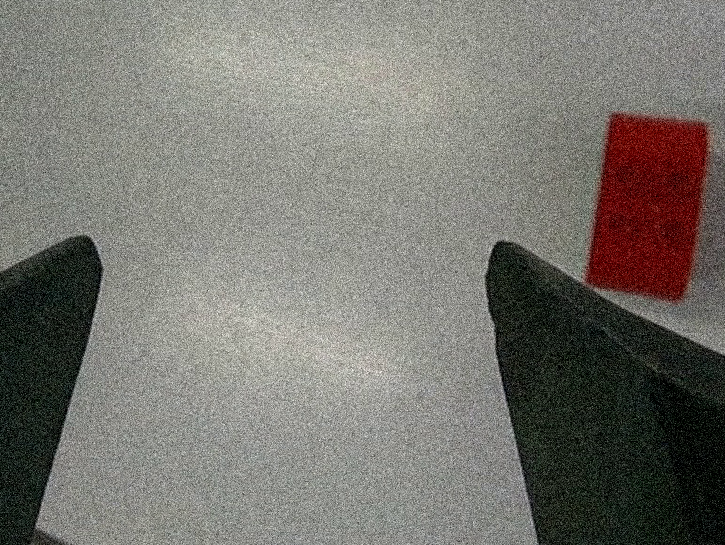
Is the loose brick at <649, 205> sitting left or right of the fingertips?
Right for the loose brick at <649, 205>.
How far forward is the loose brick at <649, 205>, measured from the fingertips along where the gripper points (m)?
0.064 metres ahead.
